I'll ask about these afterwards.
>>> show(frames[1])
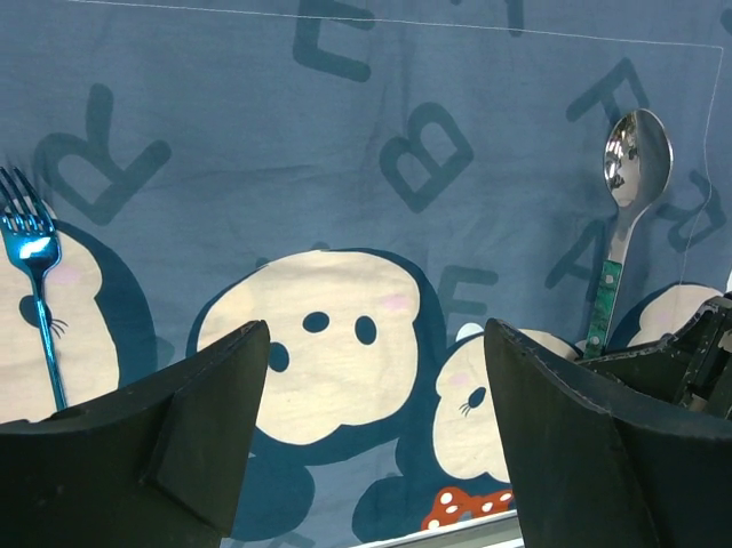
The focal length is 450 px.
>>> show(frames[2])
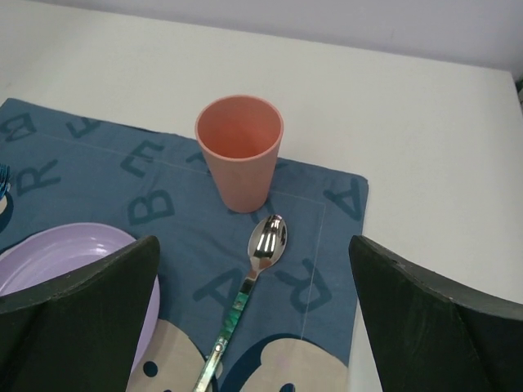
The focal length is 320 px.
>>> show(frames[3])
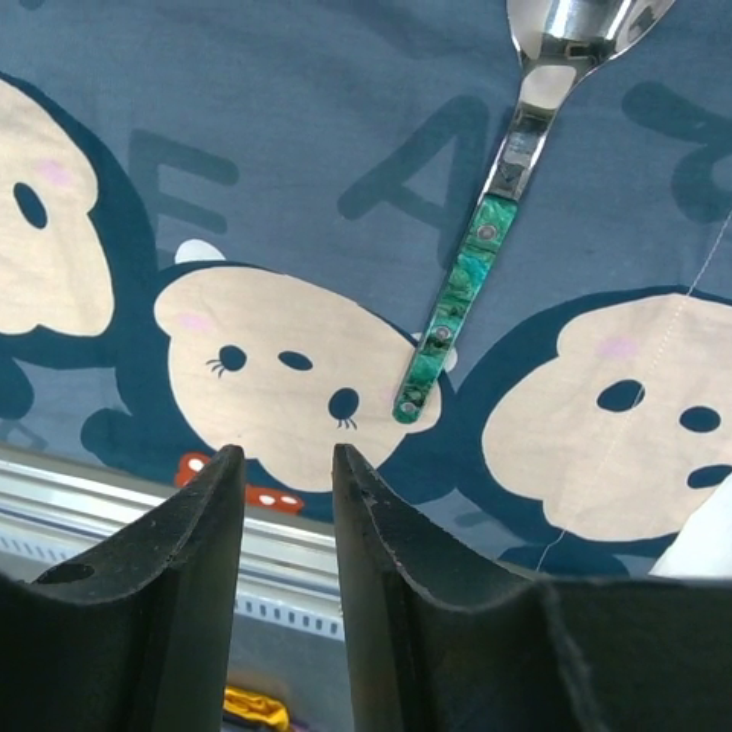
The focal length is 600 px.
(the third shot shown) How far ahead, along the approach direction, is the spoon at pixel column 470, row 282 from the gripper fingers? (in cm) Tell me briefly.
8.3 cm more.

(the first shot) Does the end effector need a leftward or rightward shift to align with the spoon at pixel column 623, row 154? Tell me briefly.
I'd say right.

